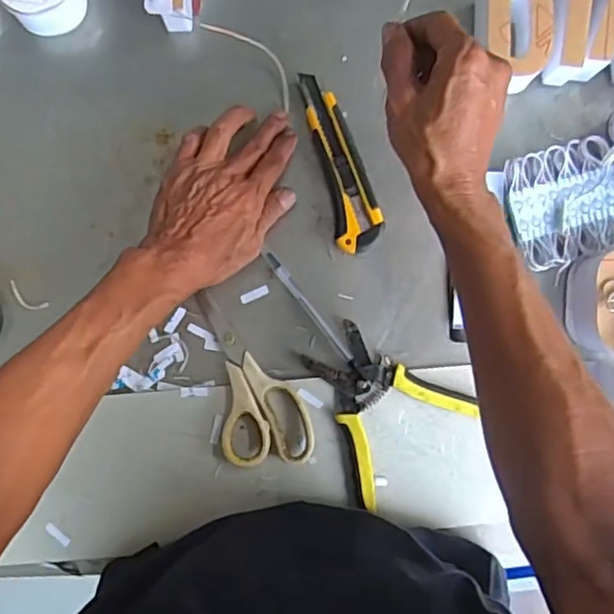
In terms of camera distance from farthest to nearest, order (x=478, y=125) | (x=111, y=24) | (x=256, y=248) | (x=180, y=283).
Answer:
(x=111, y=24)
(x=256, y=248)
(x=180, y=283)
(x=478, y=125)

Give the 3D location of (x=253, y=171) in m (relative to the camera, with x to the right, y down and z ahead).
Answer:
(-0.043, -0.109, 0.507)

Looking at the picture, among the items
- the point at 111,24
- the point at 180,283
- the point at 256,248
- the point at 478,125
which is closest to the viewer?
the point at 478,125

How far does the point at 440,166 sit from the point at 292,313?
209 mm

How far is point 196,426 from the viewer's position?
0.55 meters

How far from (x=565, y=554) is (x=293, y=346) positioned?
10.92 inches

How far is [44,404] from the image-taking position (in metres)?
0.38

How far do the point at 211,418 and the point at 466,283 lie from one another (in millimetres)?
259

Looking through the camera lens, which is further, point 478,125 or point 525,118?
point 525,118

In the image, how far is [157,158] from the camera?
55.2 cm

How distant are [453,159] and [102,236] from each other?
1.022 ft

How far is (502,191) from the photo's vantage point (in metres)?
0.54

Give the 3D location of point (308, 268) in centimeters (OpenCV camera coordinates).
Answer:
(0.1, -3.4, 55.6)

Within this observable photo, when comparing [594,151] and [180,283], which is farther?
[594,151]

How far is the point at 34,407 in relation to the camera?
0.37 metres

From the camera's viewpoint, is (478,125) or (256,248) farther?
(256,248)

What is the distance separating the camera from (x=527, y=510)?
0.37m

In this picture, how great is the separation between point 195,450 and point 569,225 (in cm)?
37.3

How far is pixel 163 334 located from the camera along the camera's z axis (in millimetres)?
549

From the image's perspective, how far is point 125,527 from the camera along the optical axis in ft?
1.80

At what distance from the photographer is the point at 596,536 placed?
0.34 metres

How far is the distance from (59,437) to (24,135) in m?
0.31

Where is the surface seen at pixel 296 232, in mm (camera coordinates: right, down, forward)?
(-9, -66, 557)
